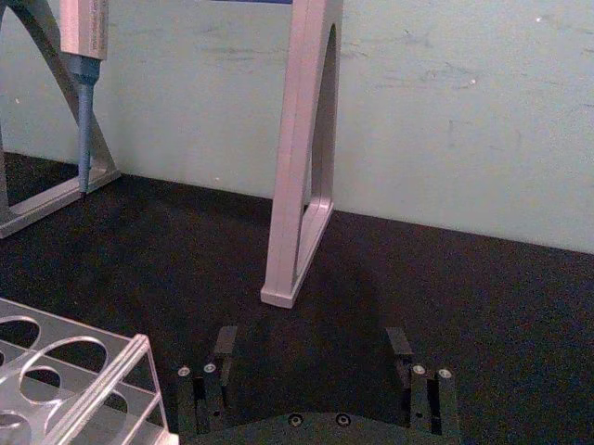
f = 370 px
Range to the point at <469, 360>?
approximately 24.3 centimeters
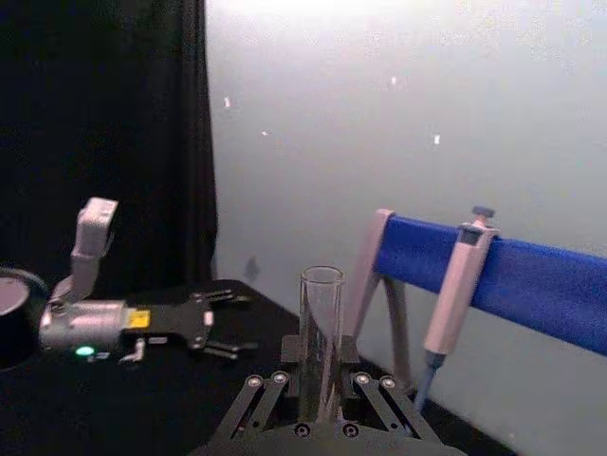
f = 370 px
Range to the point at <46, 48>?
approximately 81.6 centimeters
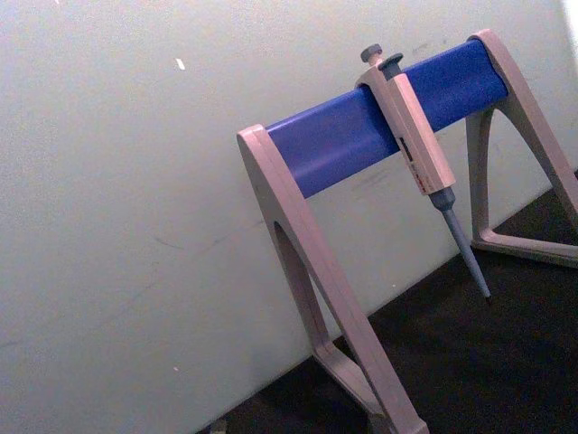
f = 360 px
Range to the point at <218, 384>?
approximately 42.3 centimeters
